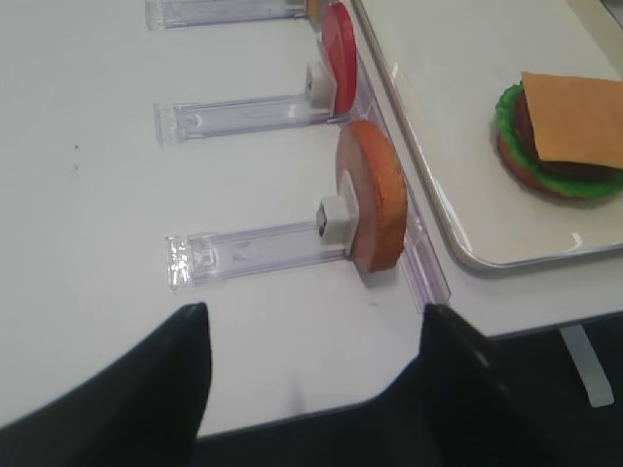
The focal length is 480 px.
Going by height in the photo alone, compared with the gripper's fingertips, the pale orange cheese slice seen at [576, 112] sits higher.
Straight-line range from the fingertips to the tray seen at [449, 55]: 16.0 inches.
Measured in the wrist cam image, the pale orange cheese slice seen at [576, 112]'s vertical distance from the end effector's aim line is 0.3 inches up.
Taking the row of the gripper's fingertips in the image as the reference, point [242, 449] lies below it.
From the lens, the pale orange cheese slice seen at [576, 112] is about 14.4 inches away.
